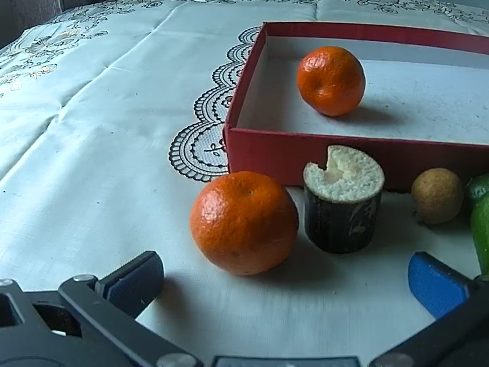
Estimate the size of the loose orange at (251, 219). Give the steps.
True span: about 4.1 cm
Opposite edges: (197, 246), (292, 199)
Span in pixels = sqrt((292 - 197)^2 + (246 - 199)^2) = 106 px
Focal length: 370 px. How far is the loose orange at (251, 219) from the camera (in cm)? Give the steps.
Depth = focal length * true span / span in pixels = 370 * 4.1 / 106 = 14.3 cm
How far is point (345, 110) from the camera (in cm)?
23.4
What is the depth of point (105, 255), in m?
0.155
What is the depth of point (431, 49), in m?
0.318
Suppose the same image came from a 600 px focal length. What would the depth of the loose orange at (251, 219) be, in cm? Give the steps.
Depth = focal length * true span / span in pixels = 600 * 4.1 / 106 = 23.2 cm
